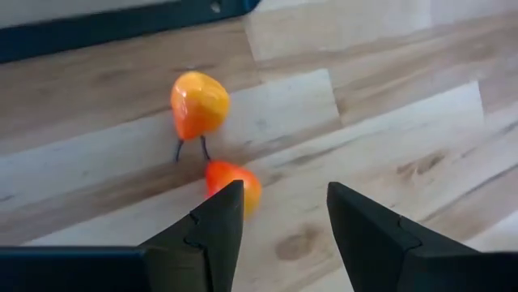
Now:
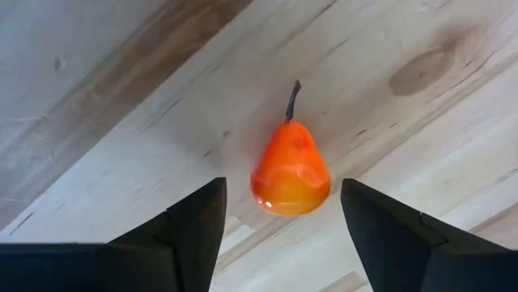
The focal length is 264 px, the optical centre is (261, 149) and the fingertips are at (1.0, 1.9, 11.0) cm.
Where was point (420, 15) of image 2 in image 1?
[294, 211]
